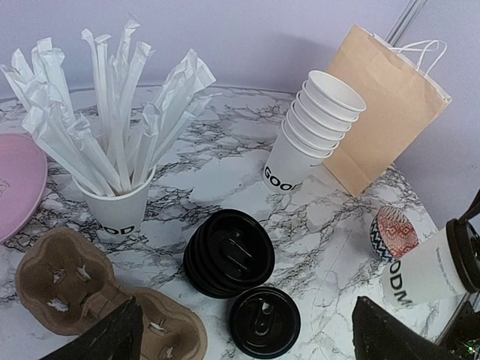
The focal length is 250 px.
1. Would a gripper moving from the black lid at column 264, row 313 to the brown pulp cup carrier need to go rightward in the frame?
no
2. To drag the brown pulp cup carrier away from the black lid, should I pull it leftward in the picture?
yes
